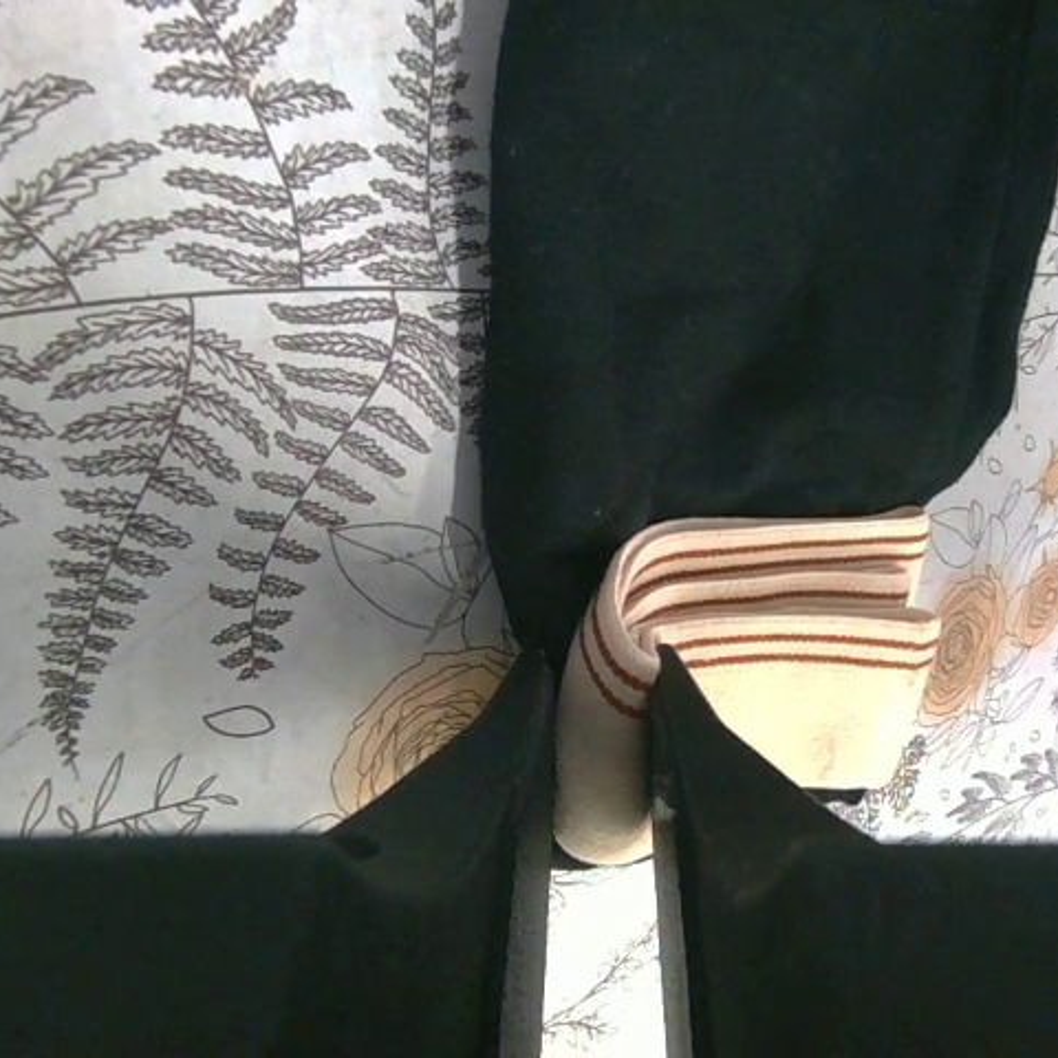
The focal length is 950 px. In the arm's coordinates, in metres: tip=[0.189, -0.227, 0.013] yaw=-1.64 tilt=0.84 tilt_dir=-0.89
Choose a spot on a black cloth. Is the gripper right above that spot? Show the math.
Black cloth: at (774, 159)
Going straight down, the gripper lands at: (567, 636)
Gap right in the image ≈ 0.032 m
Gap up in the image ≈ 0.073 m
Image right, in the arm's axes = (cos(yaw), sin(yaw)) = (cos(-1.64), sin(-1.64)) = (-0.069, -0.998)
Image up, in the arm's axes = (-sin(yaw), cos(yaw)) = (0.998, -0.069)
Move = gap right · image right + gap up · image up = 0.032 · (-0.069, -0.998) + 0.073 · (0.998, -0.069) = (0.071, -0.037) m
New position = tip + move = (0.189, -0.227) + (0.071, -0.037) = (0.260, -0.264) m
Distance to move = √(0.071² + (-0.037)²) = 0.080 m
Lined up (within 0.02 m)? 0.080 ≥ 0.02, so no
